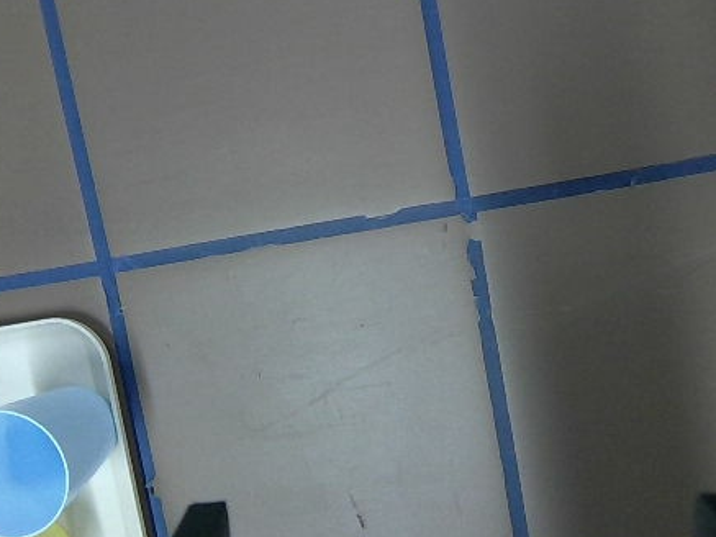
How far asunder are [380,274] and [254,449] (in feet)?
0.479

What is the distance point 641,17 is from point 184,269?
0.325 meters

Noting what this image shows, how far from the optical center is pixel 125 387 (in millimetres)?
521

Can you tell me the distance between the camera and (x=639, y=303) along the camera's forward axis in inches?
18.14

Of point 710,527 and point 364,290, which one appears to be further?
point 364,290

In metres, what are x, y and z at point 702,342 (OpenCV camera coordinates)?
(0.211, 0.046, 0.458)

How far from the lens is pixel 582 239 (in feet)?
1.511

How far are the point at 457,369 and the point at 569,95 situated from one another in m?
0.184

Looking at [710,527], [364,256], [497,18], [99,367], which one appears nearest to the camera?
[710,527]

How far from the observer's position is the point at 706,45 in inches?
17.06

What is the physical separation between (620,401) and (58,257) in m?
0.376

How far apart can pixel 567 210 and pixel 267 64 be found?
20.7cm

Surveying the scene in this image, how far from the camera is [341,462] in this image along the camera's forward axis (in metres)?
0.505

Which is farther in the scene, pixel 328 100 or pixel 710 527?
pixel 328 100

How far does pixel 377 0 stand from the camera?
0.459 m

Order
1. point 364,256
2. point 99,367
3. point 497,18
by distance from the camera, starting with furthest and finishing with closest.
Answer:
point 99,367 > point 364,256 > point 497,18

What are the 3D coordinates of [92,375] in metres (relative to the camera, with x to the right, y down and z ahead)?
(-0.176, 0.071, 0.520)

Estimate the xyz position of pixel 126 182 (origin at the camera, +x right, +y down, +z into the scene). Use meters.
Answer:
(-0.149, -0.056, 0.500)

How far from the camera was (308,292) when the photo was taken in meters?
0.492

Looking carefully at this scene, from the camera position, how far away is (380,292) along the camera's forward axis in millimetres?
485

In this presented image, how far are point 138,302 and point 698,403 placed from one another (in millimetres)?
364

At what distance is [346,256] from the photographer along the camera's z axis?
0.485 metres

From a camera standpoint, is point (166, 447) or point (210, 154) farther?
point (166, 447)
